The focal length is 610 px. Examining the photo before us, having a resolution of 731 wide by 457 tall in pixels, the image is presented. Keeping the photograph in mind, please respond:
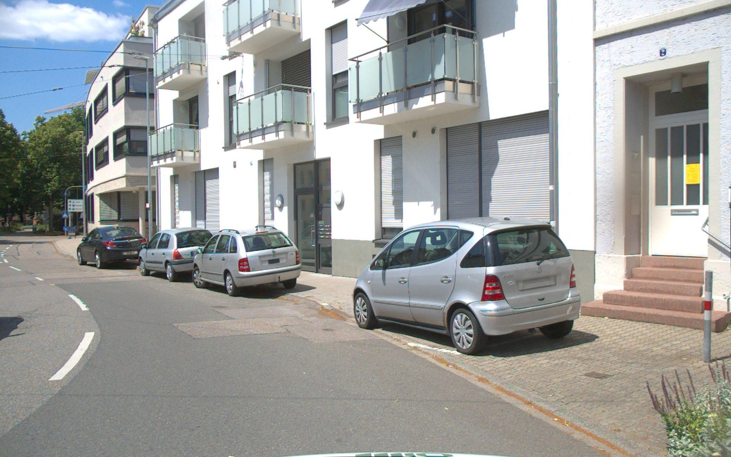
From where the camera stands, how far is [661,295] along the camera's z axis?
900 cm

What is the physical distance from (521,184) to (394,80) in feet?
11.2

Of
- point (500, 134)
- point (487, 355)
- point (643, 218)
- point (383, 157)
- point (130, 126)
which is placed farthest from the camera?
point (130, 126)

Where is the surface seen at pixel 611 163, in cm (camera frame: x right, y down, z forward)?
(394, -96, 1008)

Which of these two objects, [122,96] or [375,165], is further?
[122,96]

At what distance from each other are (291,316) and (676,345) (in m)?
6.22

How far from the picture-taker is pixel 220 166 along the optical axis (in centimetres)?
2260

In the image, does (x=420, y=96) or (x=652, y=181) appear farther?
(x=420, y=96)

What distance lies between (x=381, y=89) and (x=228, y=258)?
497cm

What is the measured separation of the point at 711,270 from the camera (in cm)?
884

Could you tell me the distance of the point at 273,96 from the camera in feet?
56.2

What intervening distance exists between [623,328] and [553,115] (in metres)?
3.94

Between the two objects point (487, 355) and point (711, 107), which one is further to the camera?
point (711, 107)

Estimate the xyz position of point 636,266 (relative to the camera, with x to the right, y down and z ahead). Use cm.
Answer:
(416, 63, 966)

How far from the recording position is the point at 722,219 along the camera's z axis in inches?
344

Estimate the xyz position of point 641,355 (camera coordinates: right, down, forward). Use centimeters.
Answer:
(311, 143, 707)

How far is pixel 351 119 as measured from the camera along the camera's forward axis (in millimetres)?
15834

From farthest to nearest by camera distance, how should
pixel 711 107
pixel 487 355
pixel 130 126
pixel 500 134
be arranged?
1. pixel 130 126
2. pixel 500 134
3. pixel 711 107
4. pixel 487 355

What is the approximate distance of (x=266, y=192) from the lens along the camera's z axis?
2018 centimetres

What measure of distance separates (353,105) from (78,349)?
9.61 meters

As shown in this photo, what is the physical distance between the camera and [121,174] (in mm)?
33782

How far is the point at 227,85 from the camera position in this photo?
22.3 metres

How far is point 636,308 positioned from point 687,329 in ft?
2.89
